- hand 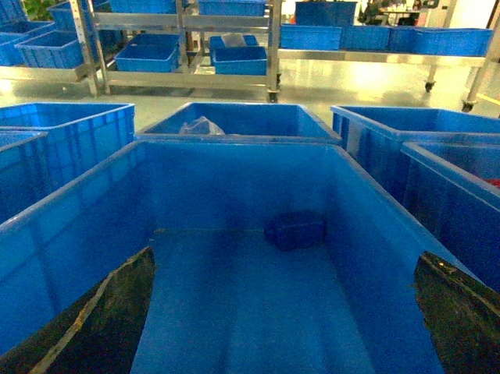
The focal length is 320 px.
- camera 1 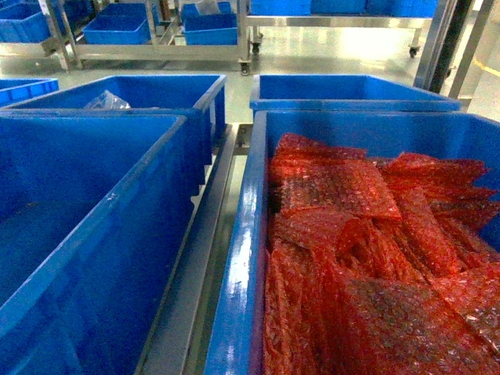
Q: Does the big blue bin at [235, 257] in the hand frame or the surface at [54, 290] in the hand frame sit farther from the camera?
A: The big blue bin at [235, 257] in the hand frame.
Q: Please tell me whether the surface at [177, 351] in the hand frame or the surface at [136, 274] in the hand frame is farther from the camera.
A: The surface at [177, 351] in the hand frame.
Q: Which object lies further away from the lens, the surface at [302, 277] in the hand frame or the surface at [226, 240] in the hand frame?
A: The surface at [226, 240] in the hand frame.
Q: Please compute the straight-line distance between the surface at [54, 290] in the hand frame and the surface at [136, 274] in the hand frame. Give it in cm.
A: About 24.2 centimetres.
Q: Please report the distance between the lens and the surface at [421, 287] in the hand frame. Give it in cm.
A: About 9.4 centimetres.
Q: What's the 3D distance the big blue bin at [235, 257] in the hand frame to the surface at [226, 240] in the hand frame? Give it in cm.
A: About 4.7 centimetres.
